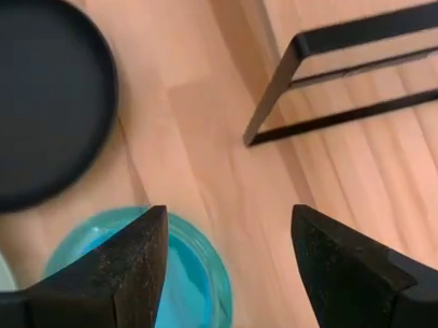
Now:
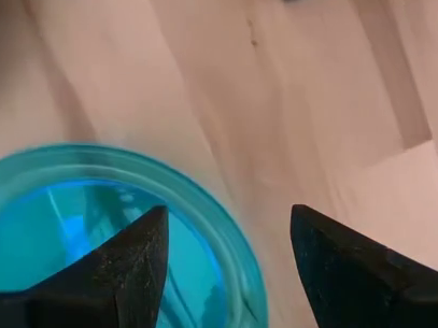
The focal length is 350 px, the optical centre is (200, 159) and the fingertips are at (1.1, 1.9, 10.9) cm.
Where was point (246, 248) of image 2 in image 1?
[223, 269]
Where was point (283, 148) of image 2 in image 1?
[244, 219]
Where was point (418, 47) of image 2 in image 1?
[310, 173]
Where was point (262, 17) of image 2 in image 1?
[236, 154]
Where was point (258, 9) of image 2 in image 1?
[234, 150]
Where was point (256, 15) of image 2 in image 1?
[233, 153]
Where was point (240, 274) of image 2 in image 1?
[219, 285]
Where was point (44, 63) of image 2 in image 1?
[128, 166]
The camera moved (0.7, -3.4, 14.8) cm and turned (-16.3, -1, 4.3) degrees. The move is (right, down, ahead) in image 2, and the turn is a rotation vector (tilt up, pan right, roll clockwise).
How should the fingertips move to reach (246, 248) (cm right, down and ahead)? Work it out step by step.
In image 1: (223, 269)
Lens distortion: small
Without the rotation = (223, 269) rotated by (16.3, 1, -4.3) degrees = (232, 164)
Parallax in y = 164 - 248 = -84 px
Pixels from centre = 164 - 159 = 5 px
Depth = (focal length × move down - pixels from centre × move ahead) / parallax = (350 × (-3.4) - 5 × 14.8) / (-84) = (-1190 - 74) / (-84) = -1264 / (-84) = 15.0 cm
Right of the camera = (x - centre x) × depth / focal length = (246 - 200) × 15.0 / 350 = 2.0 cm
Down from the camera = (y - centre y) × depth / focal length = (248 - 159) × 15.0 / 350 = 3.8 cm
Offset = (right, down, depth) - fingertips = (2.0, 3.8, 15.0) - (1.1, 1.9, 10.9) = (0.9, 1.9, 4.1) cm
Between the fingers? no
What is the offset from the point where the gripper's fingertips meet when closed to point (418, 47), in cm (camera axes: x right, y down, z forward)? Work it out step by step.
In image 1: (310, 173)
Lens distortion: small
Without the rotation = (310, 173) rotated by (16.3, 1, -4.3) degrees = (318, 63)
Parallax in x = 318 - 418 = -100 px
Pixels from centre = 318 - 200 = 118 px
Depth = (focal length × move right - pixels from centre × move ahead) / parallax = (350 × 0.7 - 118 × 14.8) / (-100) = (245 - 1746.4) / (-100) = -1501.4 / (-100) = 15.0 cm
Right of the camera = (x - centre x) × depth / focal length = (418 - 200) × 15.0 / 350 = 9.3 cm
Down from the camera = (y - centre y) × depth / focal length = (47 - 159) × 15.0 / 350 = -4.8 cm
Offset = (right, down, depth) - fingertips = (9.3, -4.8, 15.0) - (1.1, 1.9, 10.9) = (8.2, -6.7, 4.1) cm
Between the fingers? no
